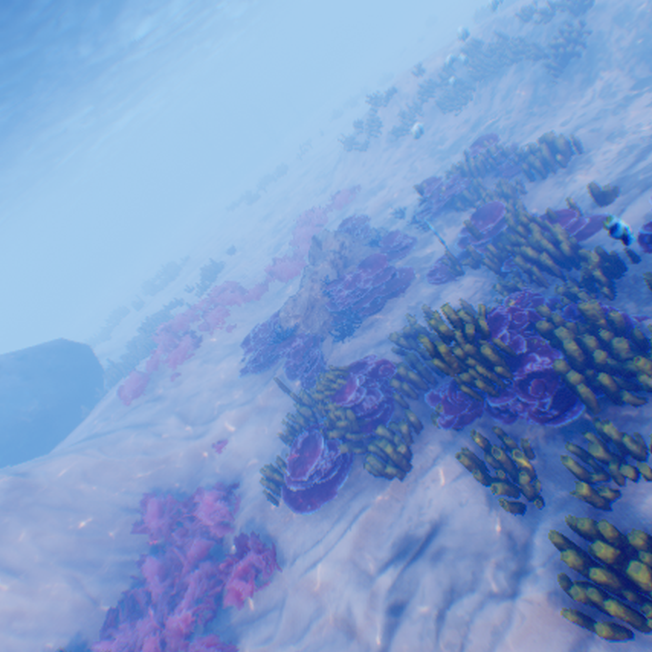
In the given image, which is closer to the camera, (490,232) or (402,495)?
(402,495)

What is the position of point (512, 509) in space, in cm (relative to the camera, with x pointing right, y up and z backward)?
(233, -229, -633)

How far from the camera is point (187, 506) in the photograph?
11327 mm

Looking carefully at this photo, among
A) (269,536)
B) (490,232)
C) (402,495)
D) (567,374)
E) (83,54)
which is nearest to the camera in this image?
(567,374)

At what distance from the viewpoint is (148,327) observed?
2710 centimetres

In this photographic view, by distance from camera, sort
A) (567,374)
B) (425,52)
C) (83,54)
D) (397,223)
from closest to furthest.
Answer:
(567,374)
(397,223)
(83,54)
(425,52)

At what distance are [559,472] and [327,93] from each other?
70.5m

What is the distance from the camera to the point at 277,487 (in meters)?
9.99

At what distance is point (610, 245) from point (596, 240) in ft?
1.35

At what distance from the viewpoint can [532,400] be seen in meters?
6.77

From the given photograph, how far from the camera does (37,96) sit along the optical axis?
23.9 meters

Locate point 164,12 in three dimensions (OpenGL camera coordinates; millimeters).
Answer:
(-9593, 18539, -27907)

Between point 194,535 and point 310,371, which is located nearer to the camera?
point 194,535

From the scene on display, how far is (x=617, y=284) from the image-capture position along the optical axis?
7563mm

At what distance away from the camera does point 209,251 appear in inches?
1351

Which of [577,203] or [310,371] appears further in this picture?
[310,371]

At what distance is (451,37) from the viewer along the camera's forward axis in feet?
121

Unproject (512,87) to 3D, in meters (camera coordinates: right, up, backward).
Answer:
(6.64, 8.57, -17.47)

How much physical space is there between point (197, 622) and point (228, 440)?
434cm

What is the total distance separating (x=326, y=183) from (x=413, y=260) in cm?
1502

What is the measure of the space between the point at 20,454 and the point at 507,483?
19995mm

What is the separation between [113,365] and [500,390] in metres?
20.8

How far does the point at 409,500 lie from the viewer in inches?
311
